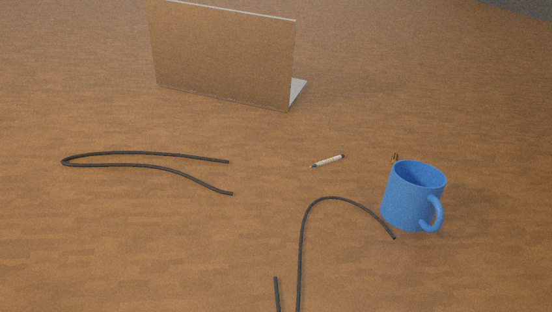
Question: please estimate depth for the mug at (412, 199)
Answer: about 0.555m

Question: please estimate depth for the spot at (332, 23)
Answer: about 1.962m

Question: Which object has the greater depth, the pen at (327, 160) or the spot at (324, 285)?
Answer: the pen at (327, 160)

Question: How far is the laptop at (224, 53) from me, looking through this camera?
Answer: about 0.867m

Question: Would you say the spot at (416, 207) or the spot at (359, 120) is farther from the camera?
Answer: the spot at (359, 120)

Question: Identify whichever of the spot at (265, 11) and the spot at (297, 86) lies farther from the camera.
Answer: the spot at (265, 11)

